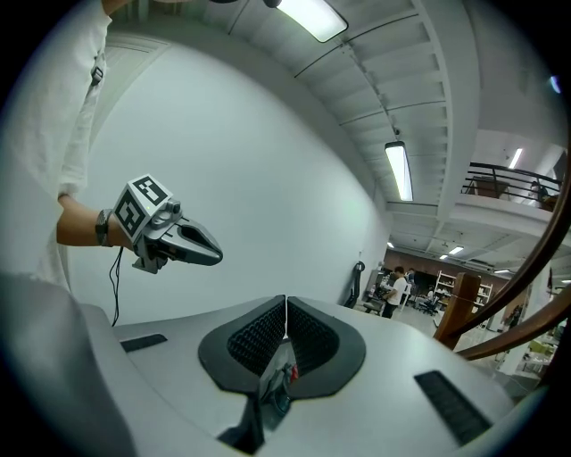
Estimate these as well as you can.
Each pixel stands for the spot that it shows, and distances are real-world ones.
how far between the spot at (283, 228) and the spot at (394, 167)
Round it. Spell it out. Four feet
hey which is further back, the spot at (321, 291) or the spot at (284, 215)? The spot at (321, 291)
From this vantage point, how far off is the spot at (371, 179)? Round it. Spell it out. Six feet
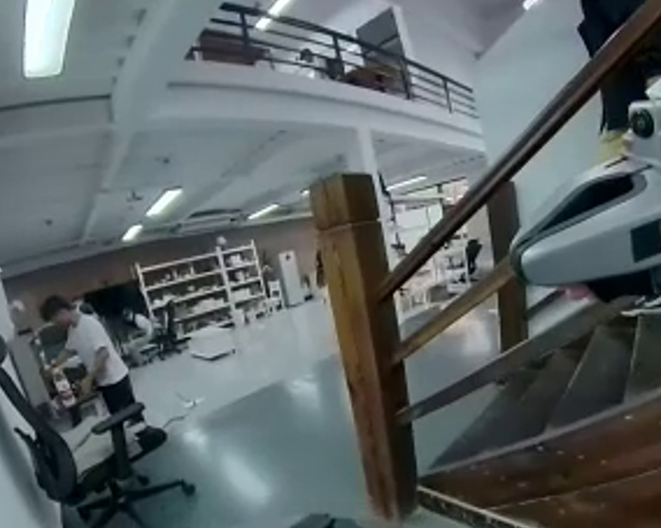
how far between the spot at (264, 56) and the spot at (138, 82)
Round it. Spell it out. Six feet
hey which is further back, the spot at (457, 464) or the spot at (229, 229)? The spot at (229, 229)
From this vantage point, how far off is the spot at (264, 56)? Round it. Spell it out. Eleven feet
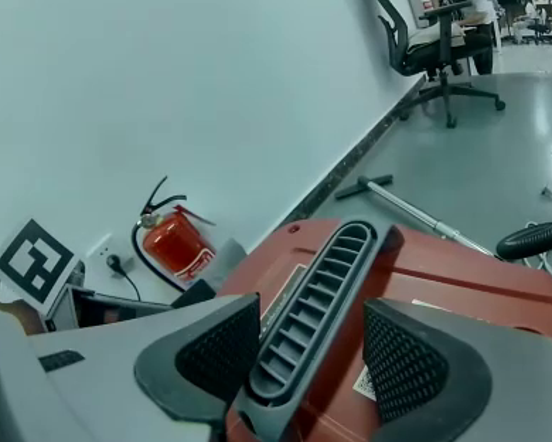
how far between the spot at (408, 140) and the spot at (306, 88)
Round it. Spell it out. Two feet
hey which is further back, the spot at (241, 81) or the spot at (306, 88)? The spot at (306, 88)
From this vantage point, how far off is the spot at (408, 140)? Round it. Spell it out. Three feet
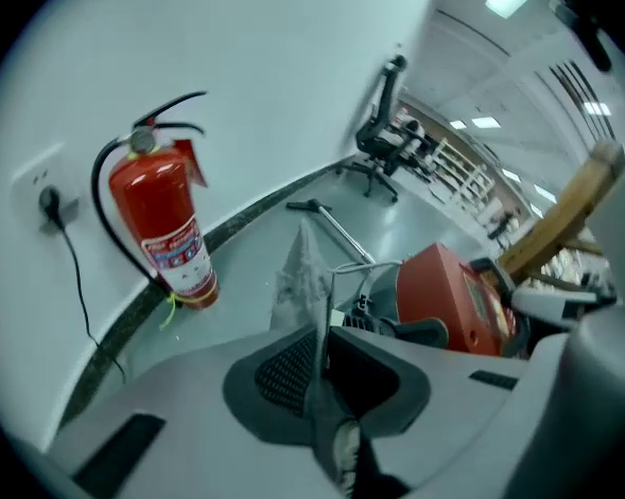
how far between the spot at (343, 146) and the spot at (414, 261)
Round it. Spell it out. Five feet
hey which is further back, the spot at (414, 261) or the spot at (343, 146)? The spot at (343, 146)
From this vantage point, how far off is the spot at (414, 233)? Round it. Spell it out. Four feet
